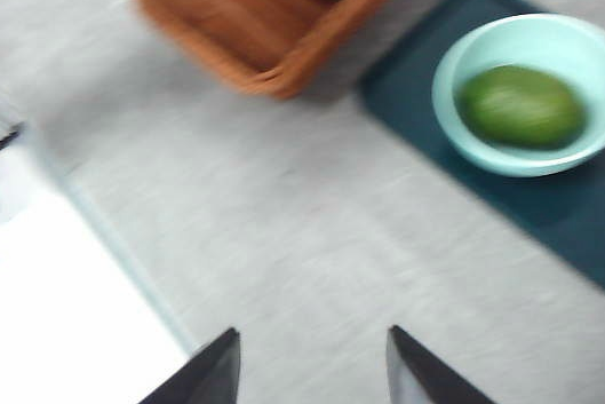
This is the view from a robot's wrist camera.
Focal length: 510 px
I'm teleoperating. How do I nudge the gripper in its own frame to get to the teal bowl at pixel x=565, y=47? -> 182 millimeters to the right, 53 millimeters up, 288 millimeters forward.
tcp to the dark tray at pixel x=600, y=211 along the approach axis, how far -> 235 millimeters.
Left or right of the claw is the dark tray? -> Right.
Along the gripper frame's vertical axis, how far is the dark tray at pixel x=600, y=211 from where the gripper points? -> 53 millimeters down.
